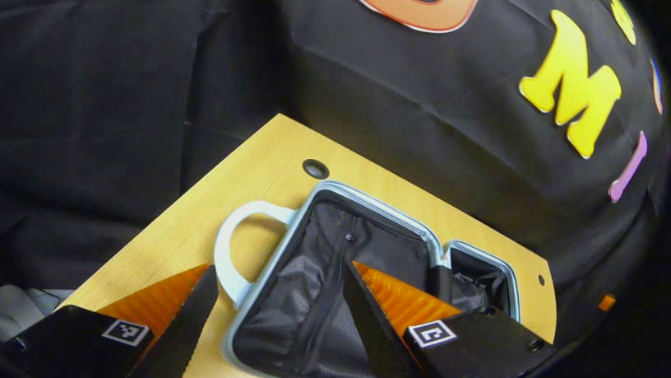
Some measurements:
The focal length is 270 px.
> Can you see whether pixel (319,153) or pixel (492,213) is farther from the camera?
pixel (492,213)
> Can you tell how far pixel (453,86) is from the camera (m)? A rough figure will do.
about 0.46 m
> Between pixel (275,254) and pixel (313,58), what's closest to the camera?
pixel (275,254)
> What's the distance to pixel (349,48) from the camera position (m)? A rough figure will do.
about 0.45 m
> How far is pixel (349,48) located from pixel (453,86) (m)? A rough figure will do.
about 0.23 m
